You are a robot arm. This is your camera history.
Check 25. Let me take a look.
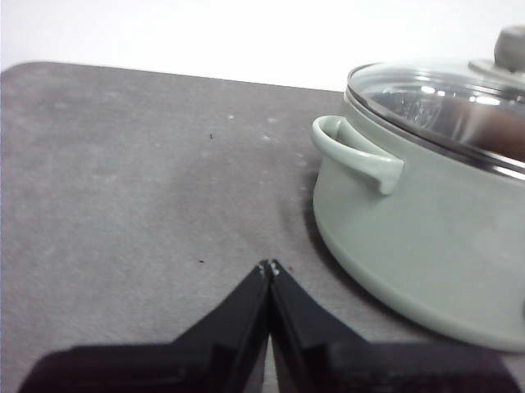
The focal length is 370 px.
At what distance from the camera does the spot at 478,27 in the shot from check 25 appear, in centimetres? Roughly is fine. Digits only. 77
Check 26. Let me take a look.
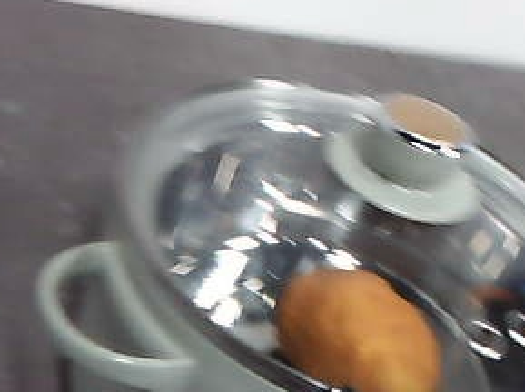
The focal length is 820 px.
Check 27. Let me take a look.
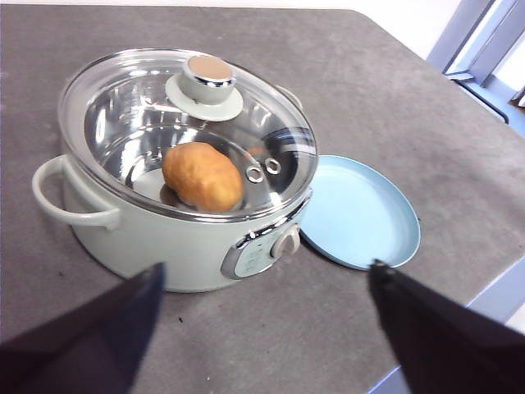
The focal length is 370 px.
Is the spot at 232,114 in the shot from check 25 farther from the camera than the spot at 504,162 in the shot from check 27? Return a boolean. False
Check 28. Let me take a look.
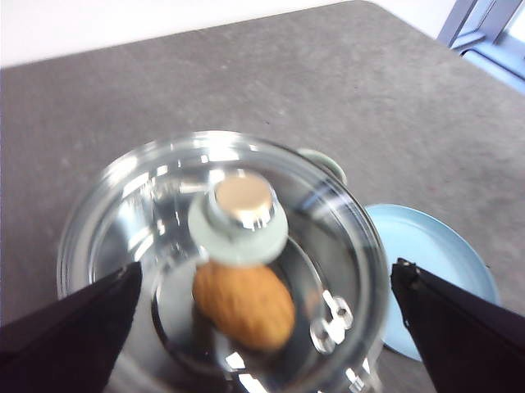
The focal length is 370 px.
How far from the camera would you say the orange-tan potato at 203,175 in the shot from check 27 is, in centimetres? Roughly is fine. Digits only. 36
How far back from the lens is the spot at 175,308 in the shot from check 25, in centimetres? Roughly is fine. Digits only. 26
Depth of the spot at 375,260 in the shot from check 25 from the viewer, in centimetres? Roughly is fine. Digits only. 26
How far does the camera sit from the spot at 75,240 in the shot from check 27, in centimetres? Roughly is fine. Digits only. 40
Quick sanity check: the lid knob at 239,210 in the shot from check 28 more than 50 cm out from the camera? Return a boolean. False
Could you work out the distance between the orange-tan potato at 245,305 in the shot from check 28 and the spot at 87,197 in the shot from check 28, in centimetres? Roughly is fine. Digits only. 15
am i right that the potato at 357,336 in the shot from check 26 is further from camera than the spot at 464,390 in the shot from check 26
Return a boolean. False
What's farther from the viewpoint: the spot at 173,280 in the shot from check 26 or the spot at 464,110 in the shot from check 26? spot at 464,110 in the shot from check 26
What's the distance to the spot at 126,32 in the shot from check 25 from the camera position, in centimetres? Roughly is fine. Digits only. 70
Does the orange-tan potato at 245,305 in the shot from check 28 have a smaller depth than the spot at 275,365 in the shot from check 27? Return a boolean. True
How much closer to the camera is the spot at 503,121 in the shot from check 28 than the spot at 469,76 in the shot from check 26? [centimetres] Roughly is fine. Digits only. 21
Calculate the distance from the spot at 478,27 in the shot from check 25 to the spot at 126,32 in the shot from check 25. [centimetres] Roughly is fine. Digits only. 70
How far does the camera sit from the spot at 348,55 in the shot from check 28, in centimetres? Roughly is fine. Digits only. 81
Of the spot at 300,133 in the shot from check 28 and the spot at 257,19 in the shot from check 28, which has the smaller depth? spot at 300,133 in the shot from check 28
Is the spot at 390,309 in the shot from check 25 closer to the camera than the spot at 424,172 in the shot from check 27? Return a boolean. True
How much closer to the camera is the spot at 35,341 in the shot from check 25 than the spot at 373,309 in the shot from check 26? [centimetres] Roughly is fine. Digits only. 15
